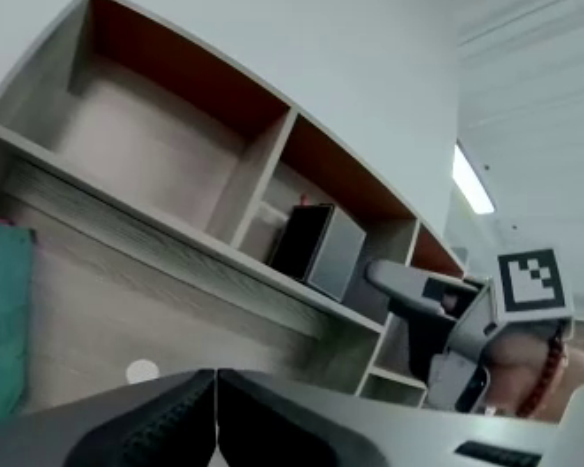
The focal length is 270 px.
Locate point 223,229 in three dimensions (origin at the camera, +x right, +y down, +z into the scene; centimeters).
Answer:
(-8.5, -0.6, 32.9)

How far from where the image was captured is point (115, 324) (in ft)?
1.041

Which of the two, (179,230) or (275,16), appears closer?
(179,230)

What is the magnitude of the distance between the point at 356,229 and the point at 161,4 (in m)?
0.517

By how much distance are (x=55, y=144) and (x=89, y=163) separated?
6.0 centimetres

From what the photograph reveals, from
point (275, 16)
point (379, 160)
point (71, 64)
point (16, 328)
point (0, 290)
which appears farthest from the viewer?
point (379, 160)

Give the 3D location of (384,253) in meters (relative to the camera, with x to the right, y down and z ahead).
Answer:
(0.177, 0.037, 0.518)

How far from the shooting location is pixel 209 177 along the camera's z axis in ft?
1.331

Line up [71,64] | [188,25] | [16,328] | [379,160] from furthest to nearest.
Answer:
[379,160]
[188,25]
[71,64]
[16,328]

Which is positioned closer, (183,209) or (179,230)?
(179,230)

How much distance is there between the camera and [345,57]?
2.000 feet

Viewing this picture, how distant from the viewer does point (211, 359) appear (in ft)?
1.319

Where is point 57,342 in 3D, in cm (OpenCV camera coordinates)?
(-32.3, 15.9, 26.5)

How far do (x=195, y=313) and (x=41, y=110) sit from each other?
379 mm

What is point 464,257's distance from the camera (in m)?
0.642

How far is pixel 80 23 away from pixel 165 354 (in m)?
0.490

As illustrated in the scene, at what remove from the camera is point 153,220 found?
251 mm

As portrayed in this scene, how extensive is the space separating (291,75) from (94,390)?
26.46 inches

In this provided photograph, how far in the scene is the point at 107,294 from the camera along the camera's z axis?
1.022ft

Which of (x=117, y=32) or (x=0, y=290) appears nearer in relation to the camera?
(x=0, y=290)

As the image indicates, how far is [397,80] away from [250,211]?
0.692 meters

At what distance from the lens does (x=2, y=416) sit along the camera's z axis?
0.505 ft

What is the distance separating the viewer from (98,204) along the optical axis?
0.300 meters
